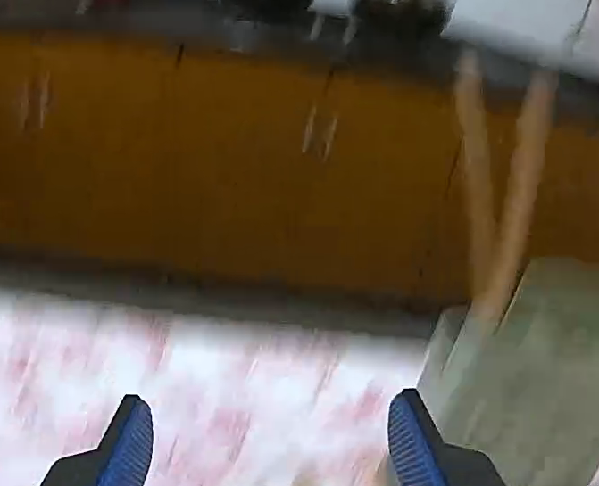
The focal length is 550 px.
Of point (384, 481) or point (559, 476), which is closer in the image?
point (559, 476)

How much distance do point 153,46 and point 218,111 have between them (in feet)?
0.77

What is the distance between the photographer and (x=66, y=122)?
134.0cm

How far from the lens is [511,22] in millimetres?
1801

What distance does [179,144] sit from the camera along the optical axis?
4.551ft

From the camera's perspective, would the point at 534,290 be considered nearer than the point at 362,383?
Yes

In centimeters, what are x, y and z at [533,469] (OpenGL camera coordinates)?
(13.7, -12.9, -27.9)

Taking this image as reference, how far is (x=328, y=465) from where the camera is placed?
0.33 metres

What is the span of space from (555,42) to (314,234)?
48.53 inches

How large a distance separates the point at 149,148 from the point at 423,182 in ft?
2.41

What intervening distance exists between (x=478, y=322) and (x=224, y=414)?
192 millimetres

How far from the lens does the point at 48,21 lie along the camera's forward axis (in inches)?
50.12

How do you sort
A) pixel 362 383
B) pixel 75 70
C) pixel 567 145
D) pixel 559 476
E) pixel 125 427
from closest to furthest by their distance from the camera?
1. pixel 125 427
2. pixel 559 476
3. pixel 362 383
4. pixel 75 70
5. pixel 567 145

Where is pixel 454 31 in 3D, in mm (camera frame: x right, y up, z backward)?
(559, 756, -1815)

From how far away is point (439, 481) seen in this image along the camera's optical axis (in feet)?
0.28

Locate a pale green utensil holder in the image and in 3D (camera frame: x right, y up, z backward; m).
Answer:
(542, 382), at (0.118, -0.066, -0.242)

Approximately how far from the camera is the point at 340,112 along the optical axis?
137.7 centimetres

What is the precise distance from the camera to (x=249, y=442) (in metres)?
0.33
